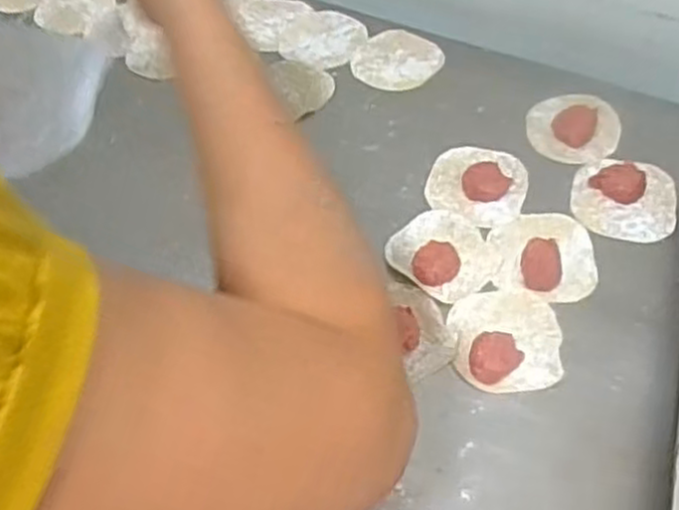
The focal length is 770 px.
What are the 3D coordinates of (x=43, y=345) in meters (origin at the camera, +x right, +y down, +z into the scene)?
(-0.066, 0.020, 0.173)

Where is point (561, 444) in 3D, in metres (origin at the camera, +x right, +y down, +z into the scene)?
(0.148, 0.127, 0.509)

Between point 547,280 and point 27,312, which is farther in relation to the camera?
point 547,280

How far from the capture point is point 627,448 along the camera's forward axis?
0.504 m

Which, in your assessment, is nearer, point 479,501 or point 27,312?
point 27,312

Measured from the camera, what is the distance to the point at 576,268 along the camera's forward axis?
0.586 metres

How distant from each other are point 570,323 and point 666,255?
102 mm

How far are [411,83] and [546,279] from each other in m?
0.252

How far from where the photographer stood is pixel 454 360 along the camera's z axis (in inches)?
21.66

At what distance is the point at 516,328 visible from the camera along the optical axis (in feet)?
1.838

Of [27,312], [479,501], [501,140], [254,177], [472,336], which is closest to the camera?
[27,312]

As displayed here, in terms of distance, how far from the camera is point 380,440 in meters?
0.290

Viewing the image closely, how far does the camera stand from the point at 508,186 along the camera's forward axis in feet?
2.059

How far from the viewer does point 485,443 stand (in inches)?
20.32

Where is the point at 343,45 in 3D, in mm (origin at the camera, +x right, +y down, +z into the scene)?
(4, -207, 757)

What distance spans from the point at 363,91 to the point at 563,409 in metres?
0.351

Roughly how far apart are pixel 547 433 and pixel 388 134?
0.301 metres

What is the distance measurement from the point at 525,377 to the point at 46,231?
0.416m

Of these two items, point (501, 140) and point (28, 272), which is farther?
point (501, 140)

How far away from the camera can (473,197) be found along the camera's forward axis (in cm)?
63.1

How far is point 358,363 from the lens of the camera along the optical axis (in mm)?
287

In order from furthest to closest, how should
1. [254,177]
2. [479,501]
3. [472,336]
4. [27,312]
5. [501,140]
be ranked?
[501,140] → [472,336] → [479,501] → [254,177] → [27,312]

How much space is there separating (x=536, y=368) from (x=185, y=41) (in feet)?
1.091
